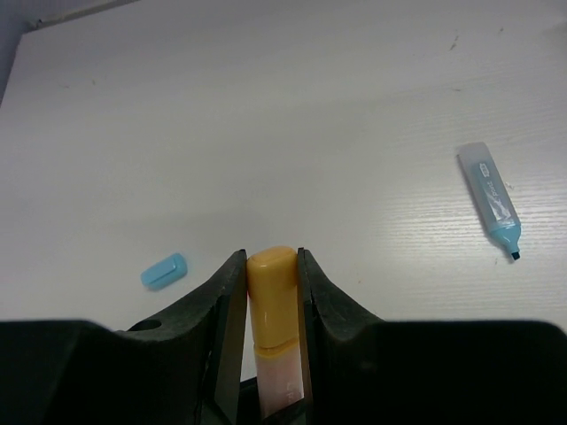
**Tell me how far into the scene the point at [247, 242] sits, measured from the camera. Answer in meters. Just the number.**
0.350

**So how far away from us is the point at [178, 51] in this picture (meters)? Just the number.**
0.459

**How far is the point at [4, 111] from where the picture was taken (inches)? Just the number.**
21.0

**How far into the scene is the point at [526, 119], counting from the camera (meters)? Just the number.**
0.306

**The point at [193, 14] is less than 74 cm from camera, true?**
Yes.

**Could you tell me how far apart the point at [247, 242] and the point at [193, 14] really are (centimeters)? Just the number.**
33.5

